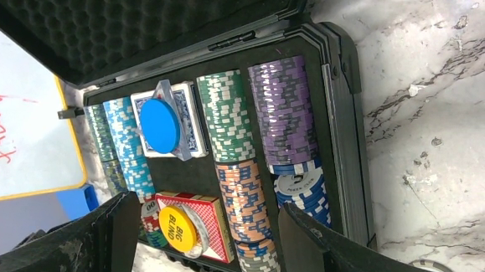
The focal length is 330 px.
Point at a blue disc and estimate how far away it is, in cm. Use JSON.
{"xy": [160, 124], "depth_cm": 28.7}
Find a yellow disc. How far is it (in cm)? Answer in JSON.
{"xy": [177, 226], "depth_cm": 32.2}
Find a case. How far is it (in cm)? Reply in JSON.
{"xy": [117, 29], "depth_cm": 30.7}
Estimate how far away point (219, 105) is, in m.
0.242
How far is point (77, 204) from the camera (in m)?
0.655
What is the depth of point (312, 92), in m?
0.208
